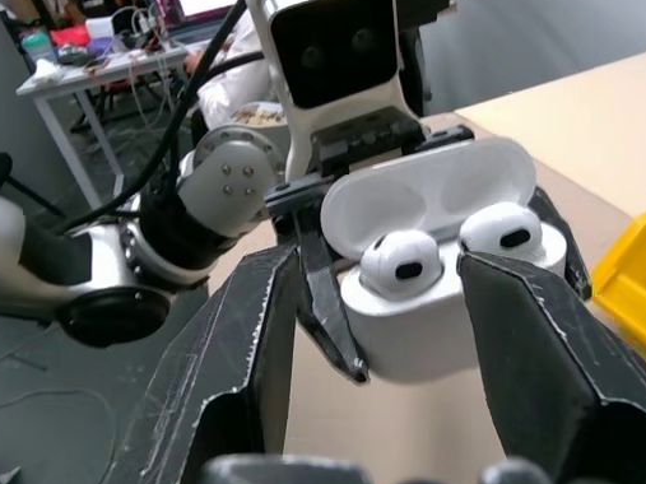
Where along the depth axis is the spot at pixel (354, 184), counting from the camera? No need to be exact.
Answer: 5 in
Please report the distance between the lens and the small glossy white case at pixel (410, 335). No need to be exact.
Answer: 5 in
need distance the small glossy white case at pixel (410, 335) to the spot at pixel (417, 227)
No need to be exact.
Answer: 1 in
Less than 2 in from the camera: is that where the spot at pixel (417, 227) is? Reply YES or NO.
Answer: NO
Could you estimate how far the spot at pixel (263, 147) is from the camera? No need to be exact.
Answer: 10 in
